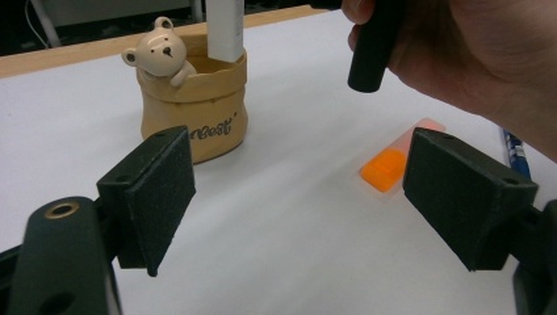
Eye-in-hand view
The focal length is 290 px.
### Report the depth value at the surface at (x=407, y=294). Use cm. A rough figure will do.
I'd say 17 centimeters.

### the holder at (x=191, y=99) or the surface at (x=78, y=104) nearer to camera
the holder at (x=191, y=99)

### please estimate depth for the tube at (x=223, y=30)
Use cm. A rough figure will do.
Close to 18 centimeters.

